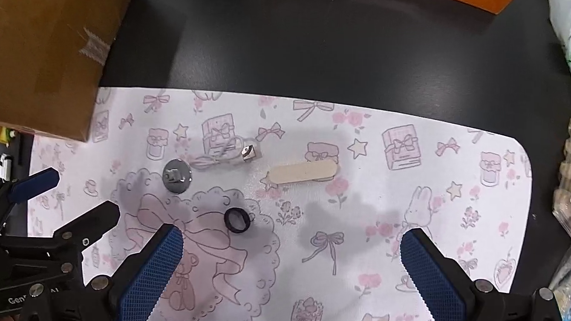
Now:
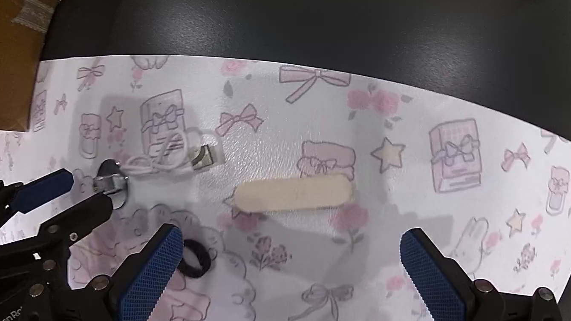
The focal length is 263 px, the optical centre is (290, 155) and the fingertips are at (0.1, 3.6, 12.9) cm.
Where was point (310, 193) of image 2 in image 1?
[313, 172]
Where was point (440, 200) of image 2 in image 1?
[393, 175]
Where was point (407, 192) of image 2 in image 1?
[371, 170]
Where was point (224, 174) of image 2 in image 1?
[261, 163]
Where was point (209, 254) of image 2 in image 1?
[249, 217]
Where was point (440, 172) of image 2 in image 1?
[391, 157]
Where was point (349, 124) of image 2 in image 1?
[334, 132]
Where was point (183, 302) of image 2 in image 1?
[225, 259]
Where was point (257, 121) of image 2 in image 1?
[281, 132]
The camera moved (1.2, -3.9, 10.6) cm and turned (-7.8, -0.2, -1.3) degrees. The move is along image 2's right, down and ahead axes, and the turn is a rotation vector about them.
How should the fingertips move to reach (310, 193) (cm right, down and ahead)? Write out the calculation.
Same point in image 1: (313, 172)
Lens distortion: small
With the camera's turn undone = (313, 172) rotated by (7.8, 0.2, 1.3) degrees = (314, 137)
Shift in y = 137 - 193 = -56 px
Pixels from centre = 137 - 155 = -18 px
Depth = (focal length × move down - pixels from centre × move ahead) / shift = (263 × (-3.9) - (-18) × 10.6) / (-56) = (-1025.7 - (-190.8)) / (-56) = -834.9 / (-56) = 14.9 cm
Right of the camera = (x - centre x) × depth / focal length = (310 - 290) × 14.9 / 263 = 1.1 cm
Down from the camera = (y - centre y) × depth / focal length = (193 - 155) × 14.9 / 263 = 2.2 cm
Offset = (right, down, depth) - fingertips = (1.1, 2.2, 14.9) - (0.1, 3.6, 12.9) = (1.0, -1.4, 2.0) cm
Would the fingertips close on that exact spot? no
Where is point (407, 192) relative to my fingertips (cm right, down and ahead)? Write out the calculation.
Same point in image 1: (371, 170)
Lens distortion: small
With the camera's turn undone = (371, 170) rotated by (7.8, 0.2, 1.3) degrees = (372, 136)
Shift in y = 136 - 192 = -56 px
Pixels from centre = 136 - 155 = -19 px
Depth = (focal length × move down - pixels from centre × move ahead) / shift = (263 × (-3.9) - (-19) × 10.6) / (-56) = (-1025.7 - (-201.4)) / (-56) = -824.3 / (-56) = 14.7 cm
Right of the camera ≈ 7.2 cm
Down from the camera ≈ 2.3 cm
Offset = (right, down, depth) - fingertips = (7.2, 2.3, 14.7) - (0.1, 3.6, 12.9) = (7.1, -1.3, 1.8) cm
Would the fingertips close on that exact spot? no
